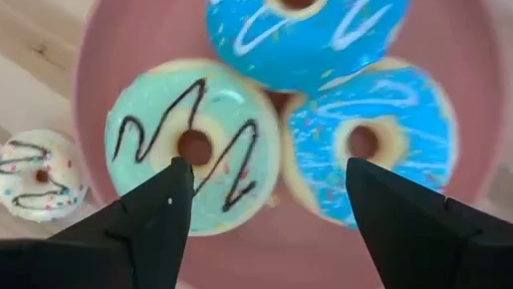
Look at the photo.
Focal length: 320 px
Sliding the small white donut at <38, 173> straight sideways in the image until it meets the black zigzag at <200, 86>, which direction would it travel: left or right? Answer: right
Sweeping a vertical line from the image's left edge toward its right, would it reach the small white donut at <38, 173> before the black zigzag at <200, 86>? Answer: yes
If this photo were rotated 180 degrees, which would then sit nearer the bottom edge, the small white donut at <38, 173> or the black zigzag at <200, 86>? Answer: the black zigzag
